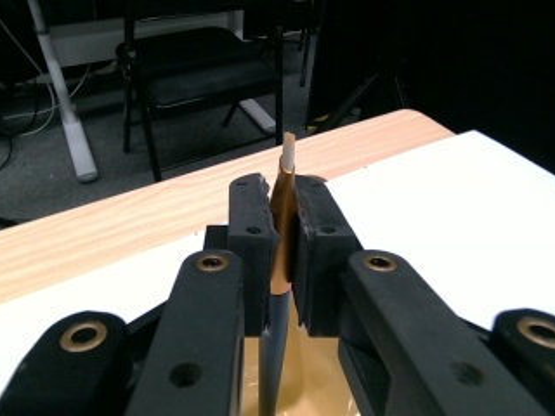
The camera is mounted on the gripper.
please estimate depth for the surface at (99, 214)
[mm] It's 366 mm away.
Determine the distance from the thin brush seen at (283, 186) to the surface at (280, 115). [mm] I get 1146 mm.
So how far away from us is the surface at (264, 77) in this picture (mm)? I'd say 1061 mm.
